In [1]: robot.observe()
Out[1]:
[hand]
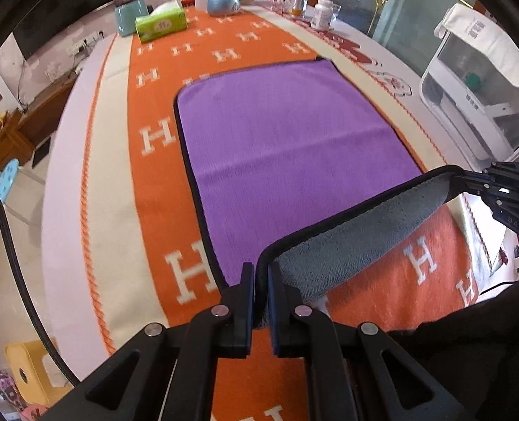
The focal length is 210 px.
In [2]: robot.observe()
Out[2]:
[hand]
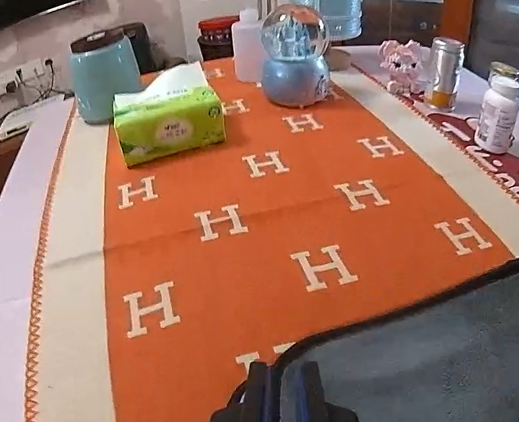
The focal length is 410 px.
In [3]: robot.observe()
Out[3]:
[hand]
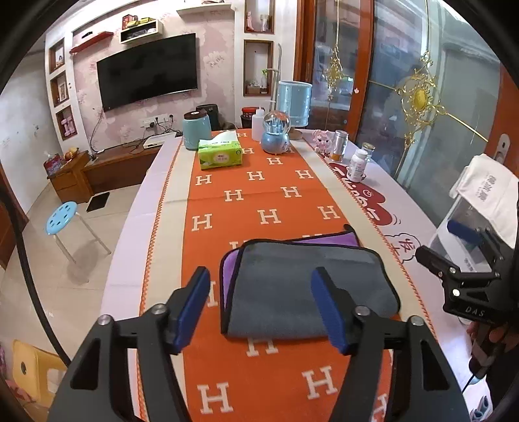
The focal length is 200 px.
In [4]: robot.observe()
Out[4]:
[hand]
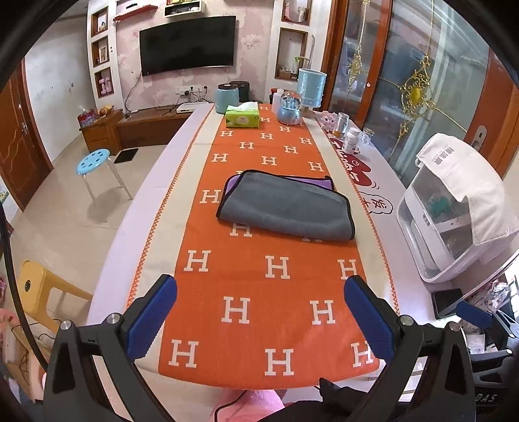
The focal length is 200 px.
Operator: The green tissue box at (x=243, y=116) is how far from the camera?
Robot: The camera is 27.7 inches from the green tissue box at (x=243, y=116).
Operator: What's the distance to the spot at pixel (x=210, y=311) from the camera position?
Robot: The spot at pixel (x=210, y=311) sits about 11.8 inches away.
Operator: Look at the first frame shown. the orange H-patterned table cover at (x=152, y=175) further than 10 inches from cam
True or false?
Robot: false
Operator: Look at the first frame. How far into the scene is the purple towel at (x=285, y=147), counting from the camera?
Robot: The depth is 9.1 inches.
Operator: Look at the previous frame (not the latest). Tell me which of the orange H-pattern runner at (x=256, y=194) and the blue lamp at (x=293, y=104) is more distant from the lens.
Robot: My answer is the blue lamp.
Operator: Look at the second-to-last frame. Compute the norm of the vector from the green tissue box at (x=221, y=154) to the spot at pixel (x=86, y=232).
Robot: They're about 67.3 inches apart.
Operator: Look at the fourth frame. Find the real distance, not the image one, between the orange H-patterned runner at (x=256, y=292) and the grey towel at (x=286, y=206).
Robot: My estimate is 8.2 inches.
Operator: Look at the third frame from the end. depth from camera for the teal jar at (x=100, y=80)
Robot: I'd say 22.3 inches.
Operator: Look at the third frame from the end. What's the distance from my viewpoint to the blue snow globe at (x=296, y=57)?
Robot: Looks like 22.2 inches.
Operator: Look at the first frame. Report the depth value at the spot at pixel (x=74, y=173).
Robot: 8.4 inches or so.
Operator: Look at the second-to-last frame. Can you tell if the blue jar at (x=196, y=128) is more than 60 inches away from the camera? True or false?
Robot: false
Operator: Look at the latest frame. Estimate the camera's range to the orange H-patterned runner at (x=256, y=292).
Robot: Its depth is about 13.0 inches.
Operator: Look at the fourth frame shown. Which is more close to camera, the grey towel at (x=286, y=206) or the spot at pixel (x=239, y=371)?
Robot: It looks like the spot at pixel (x=239, y=371) is nearer.
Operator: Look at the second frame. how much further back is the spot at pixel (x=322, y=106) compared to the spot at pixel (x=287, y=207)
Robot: My estimate is 7.3 inches.
